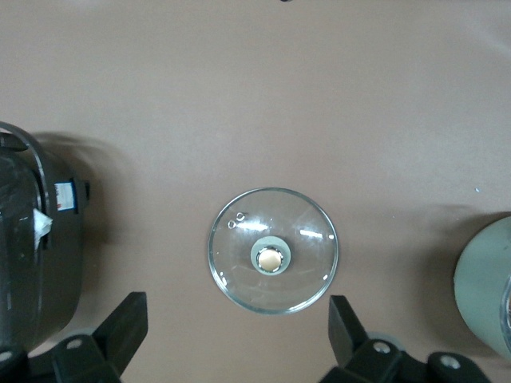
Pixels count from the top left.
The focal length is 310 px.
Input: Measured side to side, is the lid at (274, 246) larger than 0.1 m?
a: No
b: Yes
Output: b
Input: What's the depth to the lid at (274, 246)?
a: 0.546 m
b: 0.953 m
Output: a
